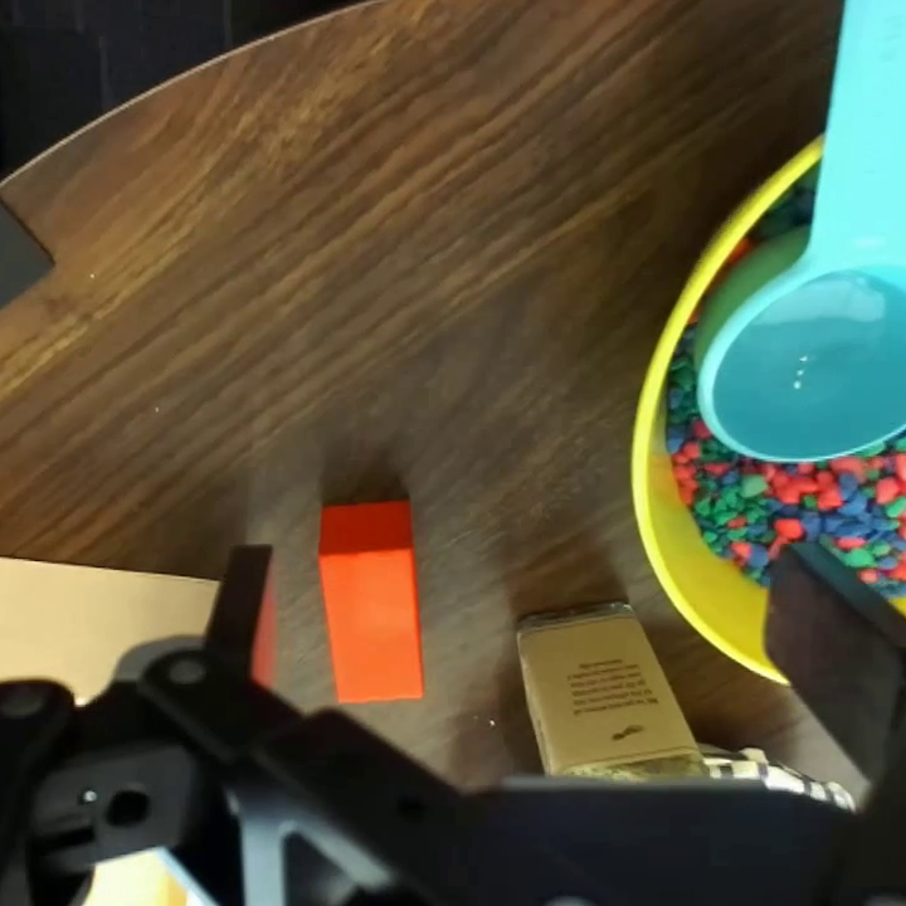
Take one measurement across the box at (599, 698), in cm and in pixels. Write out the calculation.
Real size ≈ 4.3 cm
Edge pixels: (529, 710), (668, 687)
Apparent size = √((668 − 529)² + (710 − 687)²) = 141 px
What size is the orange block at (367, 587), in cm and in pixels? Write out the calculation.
Real size ≈ 6.4 cm
Edge pixels: (362, 505), (376, 700)
Apparent size = √((376 − 362)² + (700 − 505)²) = 196 px
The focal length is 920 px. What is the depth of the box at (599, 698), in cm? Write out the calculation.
Depth = focal length × real size ÷ apparent size = 920 × 4.3 ÷ 141 = 28.1 cm
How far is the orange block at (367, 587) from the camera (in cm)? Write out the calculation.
Depth = focal length × real size ÷ apparent size = 920 × 6.4 ÷ 196 = 30.0 cm
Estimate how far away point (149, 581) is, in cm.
31.1
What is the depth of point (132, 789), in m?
0.113
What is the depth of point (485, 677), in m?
0.339
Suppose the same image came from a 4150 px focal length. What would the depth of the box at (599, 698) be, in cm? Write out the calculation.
Depth = focal length × real size ÷ apparent size = 4150 × 4.3 ÷ 141 = 126.6 cm
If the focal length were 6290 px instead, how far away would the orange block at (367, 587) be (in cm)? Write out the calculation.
Depth = focal length × real size ÷ apparent size = 6290 × 6.4 ÷ 196 = 205.4 cm
